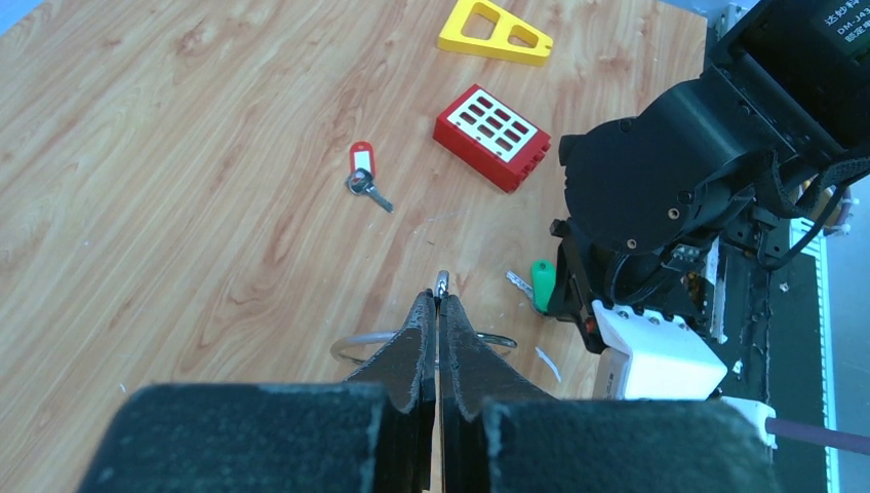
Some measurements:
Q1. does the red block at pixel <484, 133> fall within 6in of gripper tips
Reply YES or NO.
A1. NO

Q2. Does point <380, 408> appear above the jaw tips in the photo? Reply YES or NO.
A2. NO.

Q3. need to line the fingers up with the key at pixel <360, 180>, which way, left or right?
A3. My answer: left.

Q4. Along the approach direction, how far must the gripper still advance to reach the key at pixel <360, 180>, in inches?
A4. It's 9.1in.

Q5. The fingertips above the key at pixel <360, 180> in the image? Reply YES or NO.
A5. NO.

